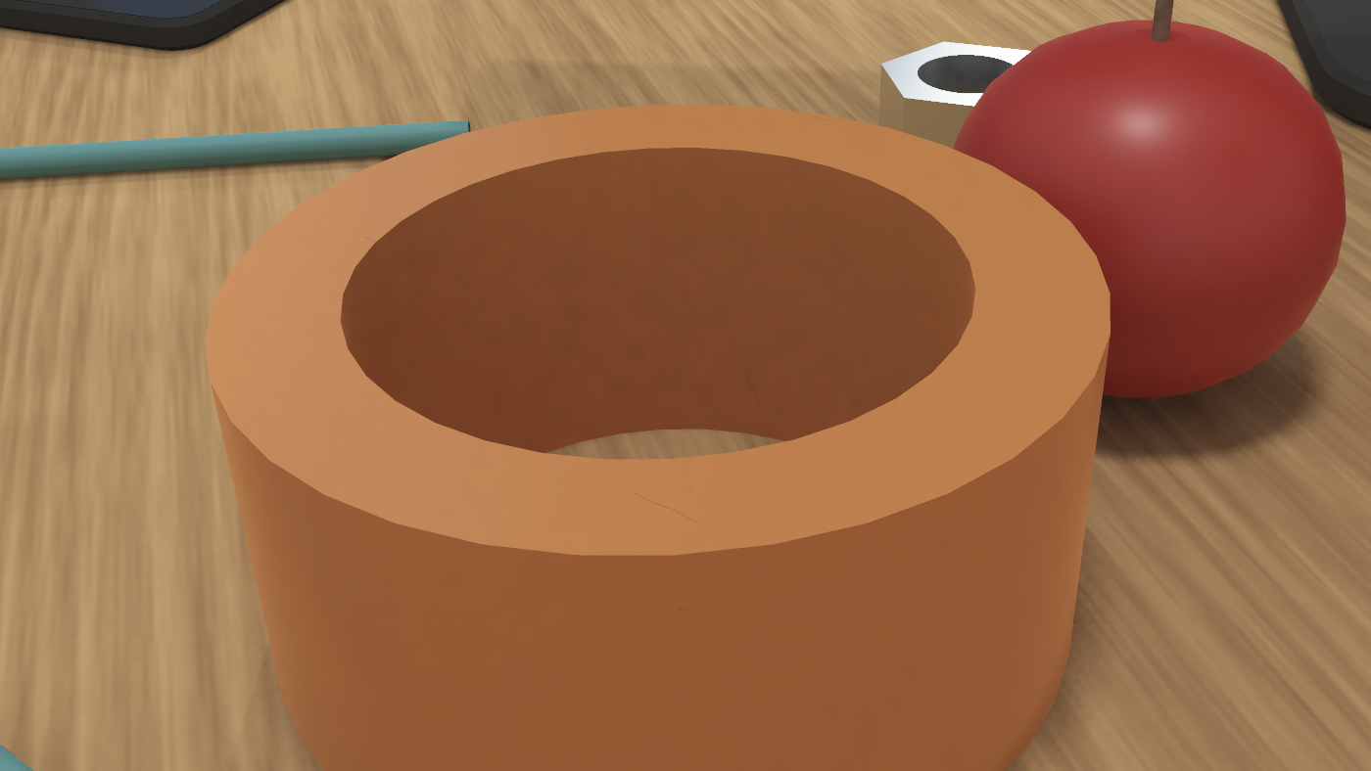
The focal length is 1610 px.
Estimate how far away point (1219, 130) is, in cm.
22.2
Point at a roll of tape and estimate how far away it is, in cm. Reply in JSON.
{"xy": [678, 568], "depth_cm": 15.1}
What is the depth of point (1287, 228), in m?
0.224
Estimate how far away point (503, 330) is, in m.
0.233
